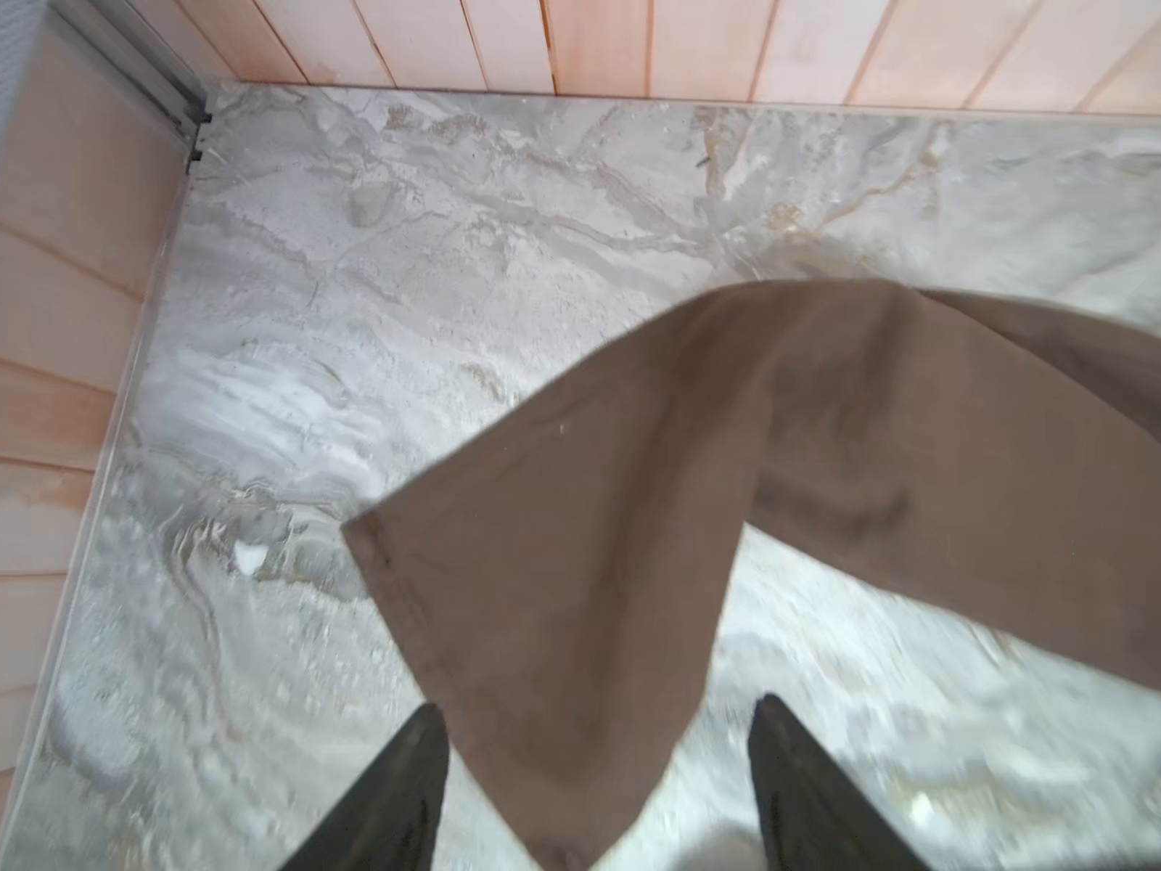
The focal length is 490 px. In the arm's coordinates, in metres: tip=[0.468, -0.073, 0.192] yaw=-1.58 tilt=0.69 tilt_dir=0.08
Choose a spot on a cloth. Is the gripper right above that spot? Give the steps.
Cloth: at (1025, 464)
Where the gripper would land: (615, 623)
Offset right in the picture ≈ 0.209 m
Offset up in the picture ≈ 0.074 m
Picture right, in the arm's axes = (cos(yaw), sin(yaw)) = (cos(-1.58), sin(-1.58)) = (-0.009, -1.000)
Picture up, in the arm's axes = (-sin(yaw), cos(yaw)) = (1.000, -0.009)
Move = offset right · picture right + offset up · picture up = 0.209 · (-0.009, -1.000) + 0.074 · (1.000, -0.009) = (0.072, -0.210) m
Target = tip + move = (0.468, -0.073) + (0.072, -0.210) = (0.540, -0.283) m
Length of the move = √(0.072² + (-0.210)²) = 0.222 m
Lined up (within 0.02 m)? 0.222 ≥ 0.02, so no
